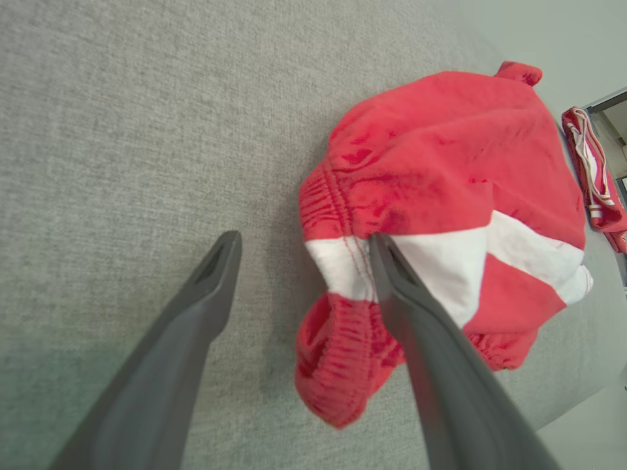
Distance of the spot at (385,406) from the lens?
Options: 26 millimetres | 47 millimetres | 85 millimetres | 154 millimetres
154 millimetres

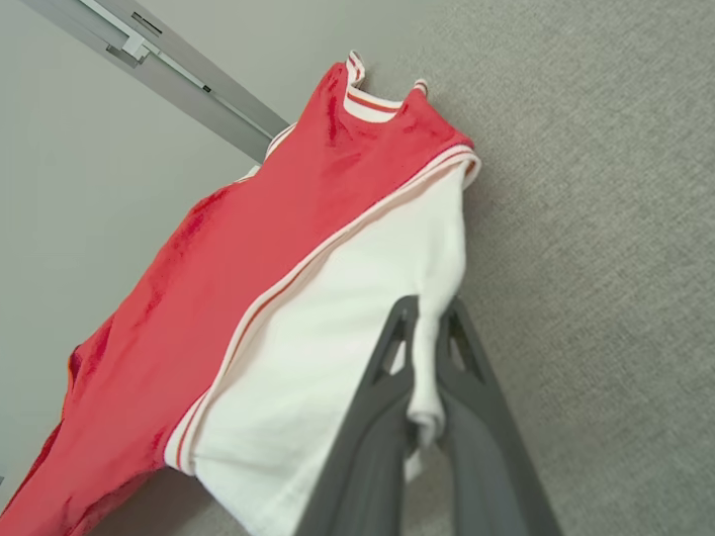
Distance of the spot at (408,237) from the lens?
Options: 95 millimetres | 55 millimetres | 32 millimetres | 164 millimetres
164 millimetres

